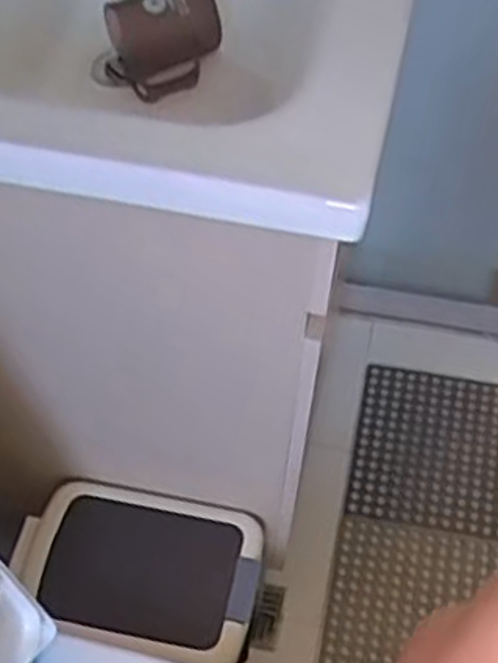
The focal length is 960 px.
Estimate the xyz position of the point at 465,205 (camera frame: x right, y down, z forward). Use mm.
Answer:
(344, -192, 1606)

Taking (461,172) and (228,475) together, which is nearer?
(228,475)

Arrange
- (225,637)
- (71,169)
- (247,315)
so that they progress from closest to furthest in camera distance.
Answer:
(71,169) → (247,315) → (225,637)

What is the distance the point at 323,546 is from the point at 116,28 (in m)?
0.782

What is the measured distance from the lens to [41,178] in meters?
0.715

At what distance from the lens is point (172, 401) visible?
95.6cm

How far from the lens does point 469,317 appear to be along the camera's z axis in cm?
170.4

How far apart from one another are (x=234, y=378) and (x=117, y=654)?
286mm

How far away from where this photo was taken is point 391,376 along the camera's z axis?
162.2cm

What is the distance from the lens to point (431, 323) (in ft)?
5.591

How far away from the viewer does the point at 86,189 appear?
0.714 metres

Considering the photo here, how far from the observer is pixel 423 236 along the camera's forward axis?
161.5cm

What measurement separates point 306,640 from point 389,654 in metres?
0.122

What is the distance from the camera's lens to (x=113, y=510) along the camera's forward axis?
1.052m

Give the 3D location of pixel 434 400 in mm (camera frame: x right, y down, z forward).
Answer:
(307, 117, 1607)

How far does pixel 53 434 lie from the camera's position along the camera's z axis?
1053mm

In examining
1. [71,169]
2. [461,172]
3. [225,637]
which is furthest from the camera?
[461,172]

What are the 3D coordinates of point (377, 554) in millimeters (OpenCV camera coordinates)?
(195, 337, 1425)

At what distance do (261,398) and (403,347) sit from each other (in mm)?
852

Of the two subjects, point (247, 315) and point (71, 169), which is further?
point (247, 315)

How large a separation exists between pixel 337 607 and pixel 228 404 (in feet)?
1.848

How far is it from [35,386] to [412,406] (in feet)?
2.569

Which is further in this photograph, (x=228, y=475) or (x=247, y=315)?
(x=228, y=475)
